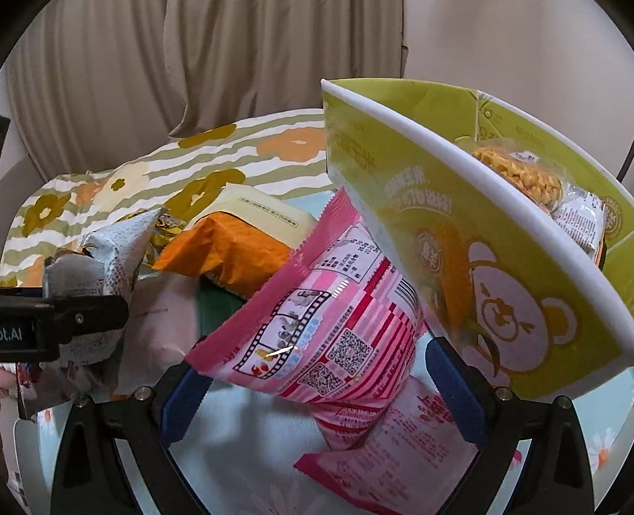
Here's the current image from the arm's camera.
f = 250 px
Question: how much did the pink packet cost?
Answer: i can't tell what it cost from a photo.

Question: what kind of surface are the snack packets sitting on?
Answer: they're on a light blue surface with a flower pattern.

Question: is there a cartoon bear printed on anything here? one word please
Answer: yes

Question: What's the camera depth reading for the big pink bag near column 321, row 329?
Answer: About 9.0 centimetres

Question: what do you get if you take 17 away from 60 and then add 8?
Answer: 51

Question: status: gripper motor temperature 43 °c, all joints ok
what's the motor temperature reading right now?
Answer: 43 °c

